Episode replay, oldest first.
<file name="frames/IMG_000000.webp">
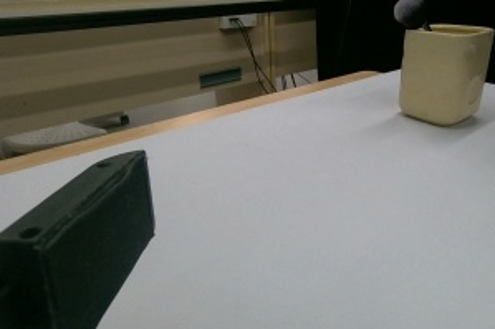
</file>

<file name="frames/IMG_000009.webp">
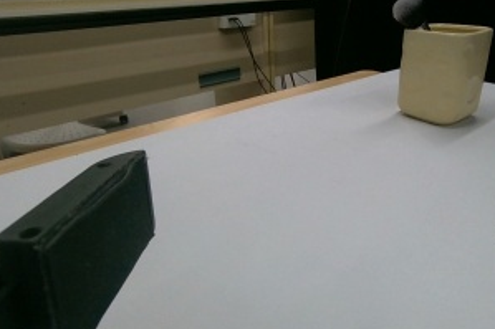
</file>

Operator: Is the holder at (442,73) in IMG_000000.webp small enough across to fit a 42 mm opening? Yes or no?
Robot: No
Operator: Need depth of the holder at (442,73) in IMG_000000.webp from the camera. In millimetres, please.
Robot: 404
